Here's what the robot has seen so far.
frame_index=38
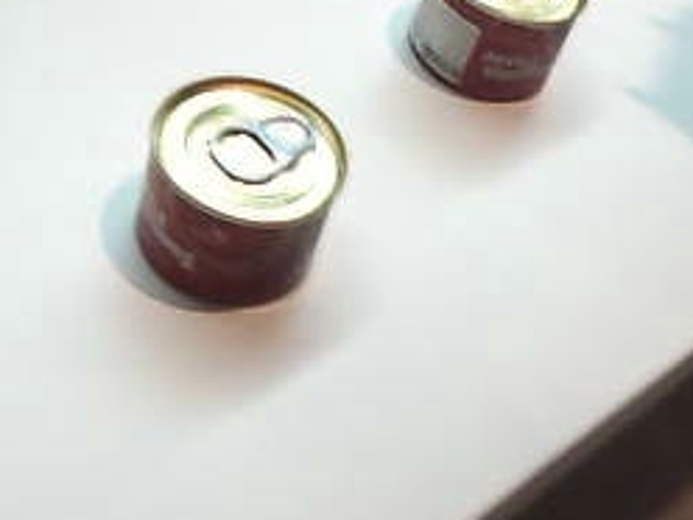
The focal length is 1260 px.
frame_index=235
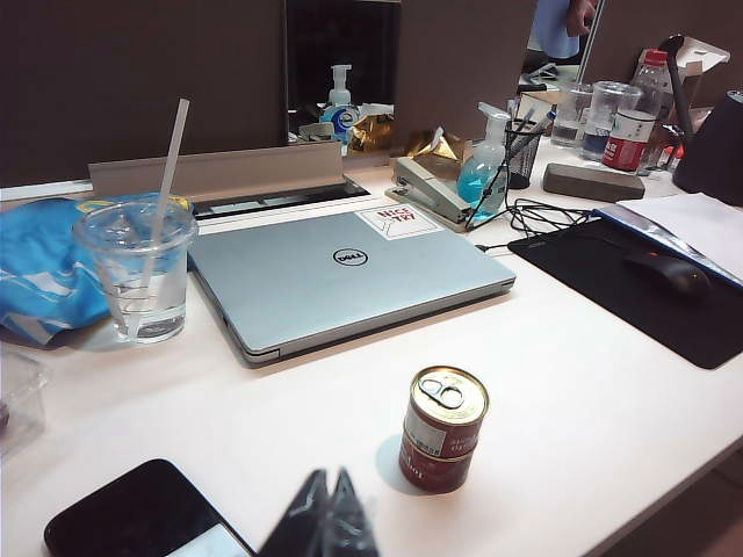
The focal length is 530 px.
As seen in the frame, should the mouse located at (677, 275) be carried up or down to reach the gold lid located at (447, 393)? down
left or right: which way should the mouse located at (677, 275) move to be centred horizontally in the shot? left
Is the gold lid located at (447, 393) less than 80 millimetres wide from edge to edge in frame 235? Yep.
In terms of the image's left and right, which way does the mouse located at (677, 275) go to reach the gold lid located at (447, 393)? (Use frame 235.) left
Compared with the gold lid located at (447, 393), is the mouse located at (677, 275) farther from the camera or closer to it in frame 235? farther
